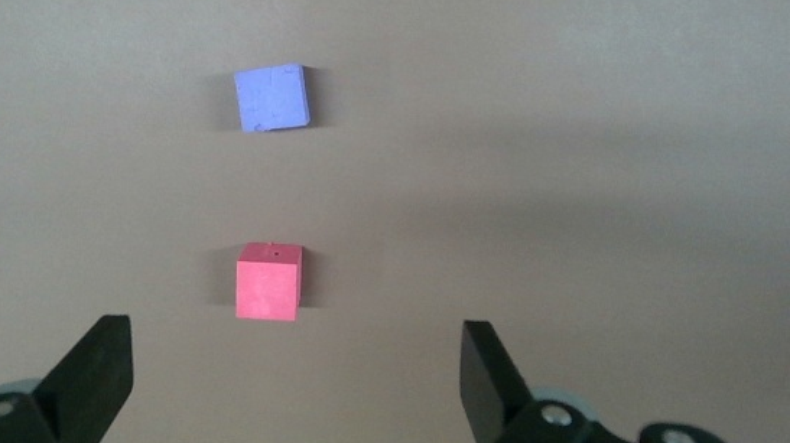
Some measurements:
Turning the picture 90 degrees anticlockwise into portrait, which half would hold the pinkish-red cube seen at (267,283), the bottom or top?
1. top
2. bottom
2.
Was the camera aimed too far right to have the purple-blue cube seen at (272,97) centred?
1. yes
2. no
1.
